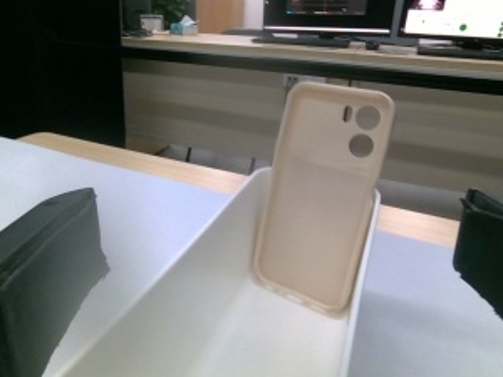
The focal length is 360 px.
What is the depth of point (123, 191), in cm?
45.5
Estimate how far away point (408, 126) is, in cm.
138.6
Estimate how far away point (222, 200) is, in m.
0.445
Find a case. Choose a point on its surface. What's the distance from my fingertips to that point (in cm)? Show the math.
Where the fingertips would meet: at (272, 203), depth ~ 11.2 cm
Case: at (337, 121), depth ~ 27.4 cm
Forward = object depth - fingertip depth = 27.4 - 11.2 = 16.2 cm
Right of the fingertips ~ 6.2 cm
Down from the fingertips ~ -5.0 cm
Distance = sqrt(forward**2 + right**2 + down**2) = sqrt(16.2**2 + 6.2**2 + (-5.0)**2) = 18.1 cm
